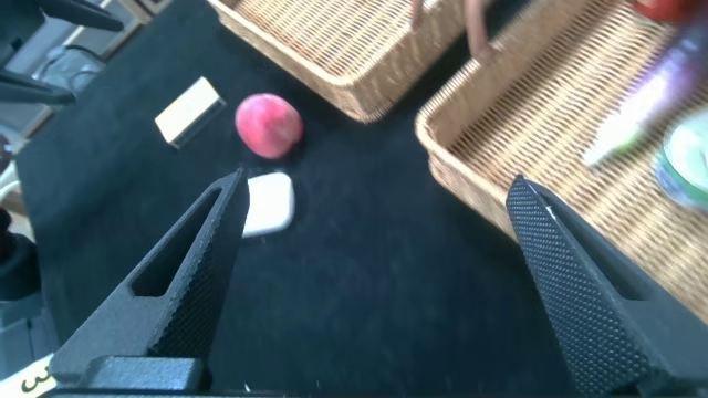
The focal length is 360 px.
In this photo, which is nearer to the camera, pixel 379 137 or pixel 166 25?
pixel 379 137

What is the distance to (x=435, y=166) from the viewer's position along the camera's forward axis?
0.328m

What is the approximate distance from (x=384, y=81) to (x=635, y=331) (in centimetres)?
33.4

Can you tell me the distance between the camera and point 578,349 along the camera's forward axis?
8.5 cm

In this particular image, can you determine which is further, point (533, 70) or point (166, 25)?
point (166, 25)

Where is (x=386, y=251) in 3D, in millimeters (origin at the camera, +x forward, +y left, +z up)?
(336, -33, -45)

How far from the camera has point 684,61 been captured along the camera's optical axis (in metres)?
0.256

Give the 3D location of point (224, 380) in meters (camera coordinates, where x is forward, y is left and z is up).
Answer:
(0.340, 0.121, -0.169)

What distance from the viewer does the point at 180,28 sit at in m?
0.621

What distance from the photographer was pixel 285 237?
15.04 inches

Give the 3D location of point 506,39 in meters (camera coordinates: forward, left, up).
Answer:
(0.298, -0.130, 0.137)

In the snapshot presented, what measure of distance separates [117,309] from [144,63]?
687mm

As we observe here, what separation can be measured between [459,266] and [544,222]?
21.2 centimetres

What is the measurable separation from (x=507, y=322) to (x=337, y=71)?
1.124 feet

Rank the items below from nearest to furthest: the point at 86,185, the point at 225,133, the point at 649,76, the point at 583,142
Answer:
1. the point at 649,76
2. the point at 583,142
3. the point at 225,133
4. the point at 86,185

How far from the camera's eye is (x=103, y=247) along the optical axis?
48.3 centimetres

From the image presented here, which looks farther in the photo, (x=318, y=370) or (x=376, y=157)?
(x=376, y=157)

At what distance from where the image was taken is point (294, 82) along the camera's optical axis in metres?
0.472

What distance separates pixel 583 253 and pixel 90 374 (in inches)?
4.23

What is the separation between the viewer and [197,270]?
8.5cm

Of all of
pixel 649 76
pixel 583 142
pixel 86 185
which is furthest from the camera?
pixel 86 185

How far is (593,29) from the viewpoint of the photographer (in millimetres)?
339

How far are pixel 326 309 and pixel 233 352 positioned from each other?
105mm
